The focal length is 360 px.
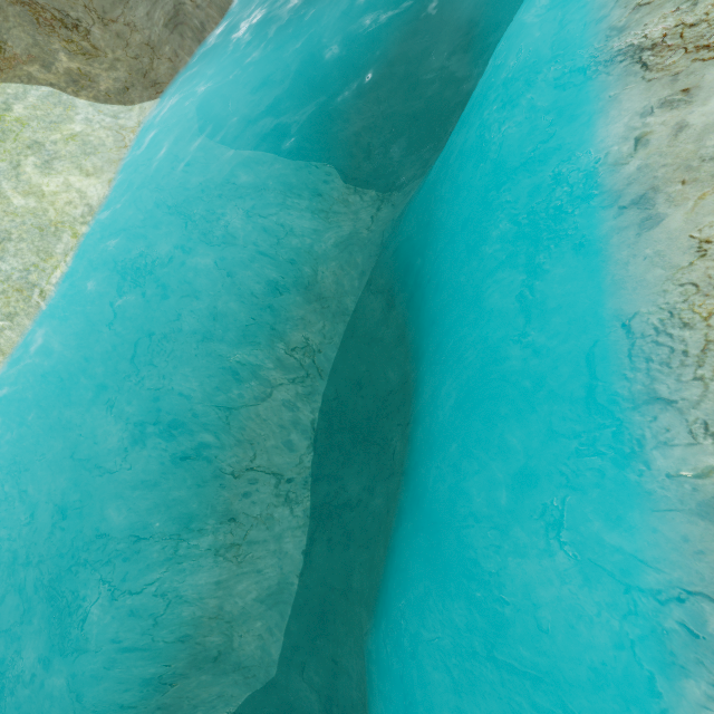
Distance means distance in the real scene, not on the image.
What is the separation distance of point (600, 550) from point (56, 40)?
19.4 meters

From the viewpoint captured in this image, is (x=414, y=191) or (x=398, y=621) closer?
(x=398, y=621)

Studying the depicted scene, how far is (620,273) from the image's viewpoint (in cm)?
394

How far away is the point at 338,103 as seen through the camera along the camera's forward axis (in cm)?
1430

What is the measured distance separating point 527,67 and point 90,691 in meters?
15.5

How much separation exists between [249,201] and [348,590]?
11833 millimetres

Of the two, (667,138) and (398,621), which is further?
(398,621)

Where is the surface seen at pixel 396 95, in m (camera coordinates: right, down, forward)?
(1.62, -10.72, 14.63)

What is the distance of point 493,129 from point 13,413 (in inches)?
532

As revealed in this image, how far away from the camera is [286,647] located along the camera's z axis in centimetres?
996

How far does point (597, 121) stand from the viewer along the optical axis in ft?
15.6

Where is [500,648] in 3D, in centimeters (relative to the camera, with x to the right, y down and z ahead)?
(159, 324, 396)

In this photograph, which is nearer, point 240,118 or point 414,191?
point 414,191

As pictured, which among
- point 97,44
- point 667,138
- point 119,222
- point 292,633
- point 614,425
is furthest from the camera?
point 97,44

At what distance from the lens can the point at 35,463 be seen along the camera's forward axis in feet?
31.9

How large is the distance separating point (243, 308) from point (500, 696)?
399 inches

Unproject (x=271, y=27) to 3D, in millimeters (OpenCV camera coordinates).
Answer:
(-3082, -11904, 12891)

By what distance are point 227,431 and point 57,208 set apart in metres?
8.43

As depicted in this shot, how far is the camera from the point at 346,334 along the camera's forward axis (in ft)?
38.3

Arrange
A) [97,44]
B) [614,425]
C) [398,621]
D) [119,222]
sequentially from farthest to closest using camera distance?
[97,44], [119,222], [398,621], [614,425]

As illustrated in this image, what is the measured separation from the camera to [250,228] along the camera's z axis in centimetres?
1122

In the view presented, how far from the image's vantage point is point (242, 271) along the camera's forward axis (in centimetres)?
1102

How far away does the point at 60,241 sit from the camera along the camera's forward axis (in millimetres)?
10500
